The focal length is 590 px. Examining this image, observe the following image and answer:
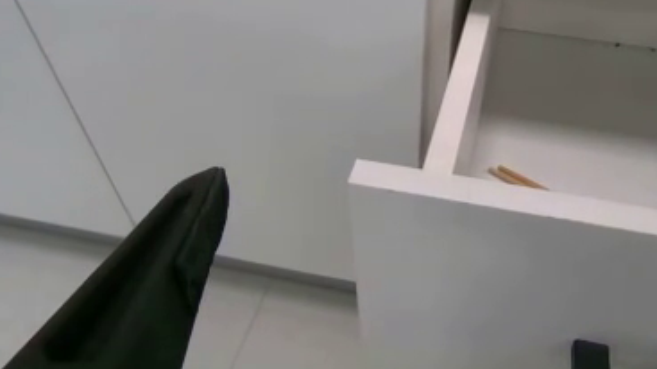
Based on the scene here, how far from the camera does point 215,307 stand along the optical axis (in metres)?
0.860

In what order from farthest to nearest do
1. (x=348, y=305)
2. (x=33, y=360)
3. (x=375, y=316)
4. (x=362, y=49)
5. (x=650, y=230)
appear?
(x=348, y=305) → (x=362, y=49) → (x=375, y=316) → (x=650, y=230) → (x=33, y=360)

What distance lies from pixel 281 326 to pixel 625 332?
1.940ft

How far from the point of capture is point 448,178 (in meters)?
0.259

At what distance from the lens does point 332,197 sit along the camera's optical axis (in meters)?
0.627

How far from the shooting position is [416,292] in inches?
12.38

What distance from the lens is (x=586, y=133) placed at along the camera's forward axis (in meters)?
0.540

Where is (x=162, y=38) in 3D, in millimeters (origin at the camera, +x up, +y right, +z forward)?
(127, -145, 547)

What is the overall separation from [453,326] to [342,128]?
0.267 metres

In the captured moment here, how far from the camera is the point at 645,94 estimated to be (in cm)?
56.9

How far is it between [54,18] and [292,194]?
269mm

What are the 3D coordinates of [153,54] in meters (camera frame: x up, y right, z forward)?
(0.116, -0.158, 0.564)

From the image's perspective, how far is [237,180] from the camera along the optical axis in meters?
0.658

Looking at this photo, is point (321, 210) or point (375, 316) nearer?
point (375, 316)

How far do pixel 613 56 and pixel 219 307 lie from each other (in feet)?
2.015

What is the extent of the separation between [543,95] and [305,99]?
9.49 inches

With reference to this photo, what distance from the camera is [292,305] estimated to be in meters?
0.843

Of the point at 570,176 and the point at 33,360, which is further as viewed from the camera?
the point at 570,176

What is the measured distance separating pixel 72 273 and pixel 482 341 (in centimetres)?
75.5

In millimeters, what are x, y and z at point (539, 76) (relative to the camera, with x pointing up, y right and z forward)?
(114, 220, 597)

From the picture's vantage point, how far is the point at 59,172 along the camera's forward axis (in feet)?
2.441

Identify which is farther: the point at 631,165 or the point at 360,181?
the point at 631,165

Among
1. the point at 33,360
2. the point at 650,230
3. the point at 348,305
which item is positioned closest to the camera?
the point at 33,360
